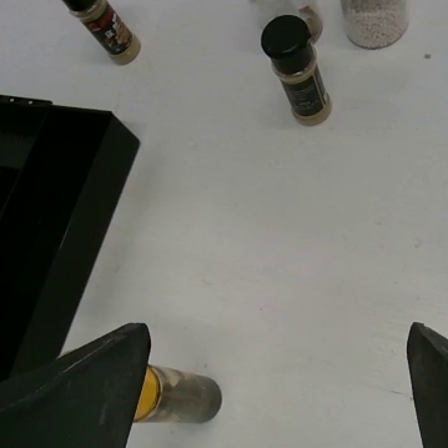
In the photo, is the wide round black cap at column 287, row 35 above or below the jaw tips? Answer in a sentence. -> In the photo, the wide round black cap at column 287, row 35 is above the jaw tips.
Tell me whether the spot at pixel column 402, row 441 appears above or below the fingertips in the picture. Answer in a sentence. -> In the picture, the spot at pixel column 402, row 441 is below the fingertips.
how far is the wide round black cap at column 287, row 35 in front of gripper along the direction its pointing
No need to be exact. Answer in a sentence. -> The remaining forward travel before the fingers are even with the wide round black cap at column 287, row 35 is 32 centimetres.
